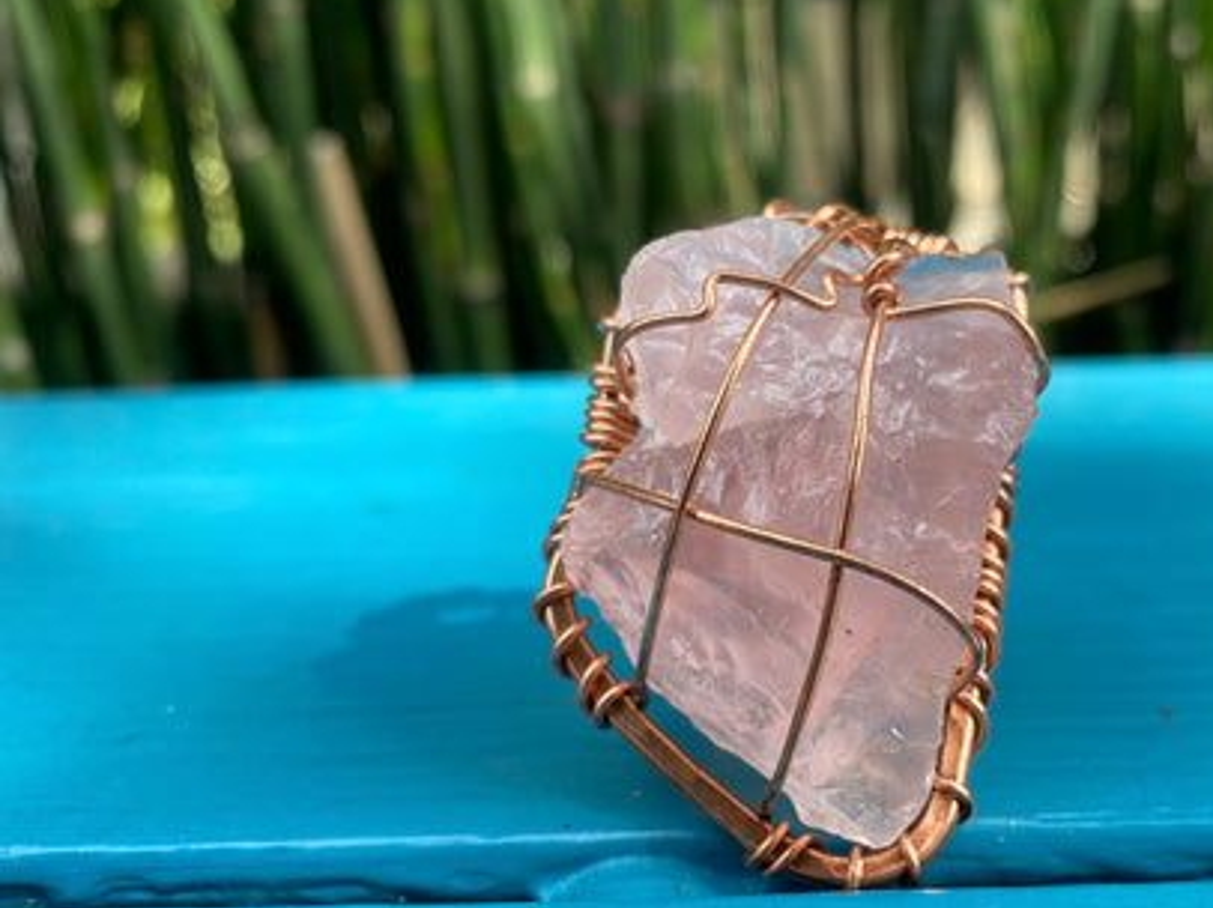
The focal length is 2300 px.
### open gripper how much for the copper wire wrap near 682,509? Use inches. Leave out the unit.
1.2

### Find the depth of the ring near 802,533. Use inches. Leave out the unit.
6.2

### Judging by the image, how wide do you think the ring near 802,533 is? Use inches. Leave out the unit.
1.2

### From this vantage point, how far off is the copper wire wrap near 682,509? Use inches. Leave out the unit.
6.0

